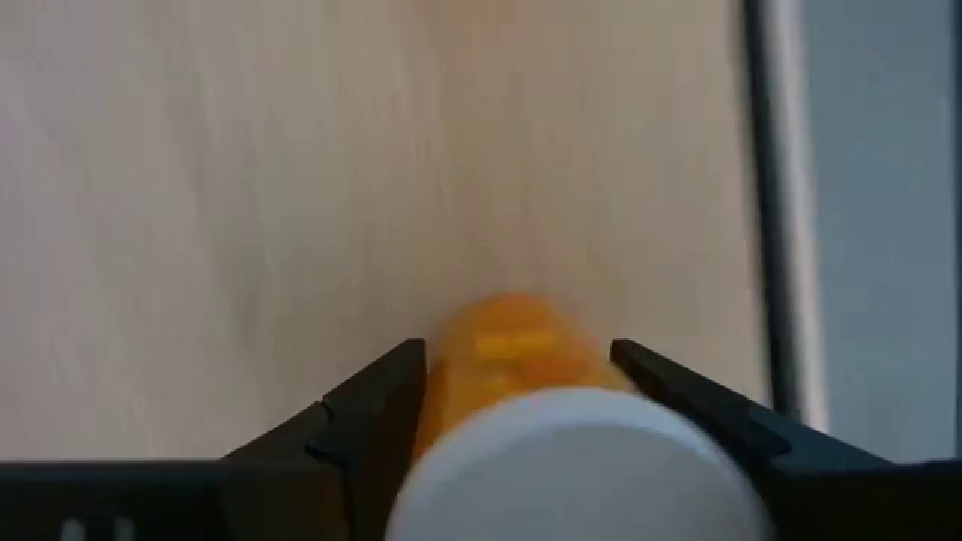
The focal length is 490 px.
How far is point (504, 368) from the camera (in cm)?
7.3
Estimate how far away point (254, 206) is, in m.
0.110
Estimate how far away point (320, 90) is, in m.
0.106
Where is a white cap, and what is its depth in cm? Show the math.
Pixel: (573, 465)
Edge pixels: (417, 464), (732, 464)
Size in the image = 732 - 417 = 315 px
Real size ≈ 3.9 cm
Distance = focal length · real size / size in the image = 490 · 3.9 / 315 = 6.1 cm
